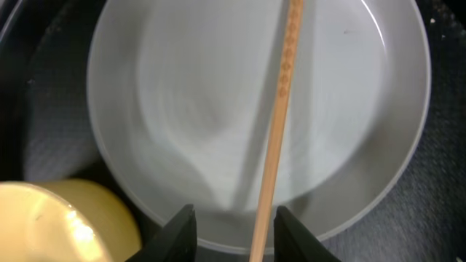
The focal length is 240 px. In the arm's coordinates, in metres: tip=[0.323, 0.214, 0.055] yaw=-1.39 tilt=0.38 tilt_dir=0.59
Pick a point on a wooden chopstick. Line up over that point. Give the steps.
Wooden chopstick: at (267, 180)
Spot straight below the gripper: (246, 175)
Offset right in the picture ≈ 0.014 m
Offset up in the picture ≈ 0.004 m
Picture right, in the arm's axes = (cos(yaw), sin(yaw)) = (cos(-1.39), sin(-1.39)) = (0.180, -0.984)
Picture up, in the arm's axes = (-sin(yaw), cos(yaw)) = (0.984, 0.180)
Move = offset right × picture right + offset up × picture up = 0.014 × (0.180, -0.984) + 0.004 × (0.984, 0.180) = (0.006, -0.013) m
Target = tip + move = (0.323, 0.214) + (0.006, -0.013) = (0.329, 0.201) m
Distance to move = √(0.006² + (-0.013)²) = 0.014 m
Lined up to begin with (within 0.02 m)? 0.014 < 0.02, so yes
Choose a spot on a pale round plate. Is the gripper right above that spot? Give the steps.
Pale round plate: at (185, 59)
Spot straight below the gripper: (246, 175)
Offset right in the picture ≈ -0.041 m
Offset up in the picture ≈ 0.077 m
Picture right, in the arm's axes = (cos(yaw), sin(yaw)) = (cos(-1.39), sin(-1.39)) = (0.180, -0.984)
Picture up, in the arm's axes = (-sin(yaw), cos(yaw)) = (0.984, 0.180)
Move = offset right × picture right + offset up × picture up = -0.041 × (0.180, -0.984) + 0.077 × (0.984, 0.180) = (0.068, 0.054) m
Target = tip + move = (0.323, 0.214) + (0.068, 0.054) = (0.391, 0.268) m
Distance to move = √(0.068² + 0.054²) = 0.087 m
Lined up (within 0.02 m)? 0.087 ≥ 0.02, so no
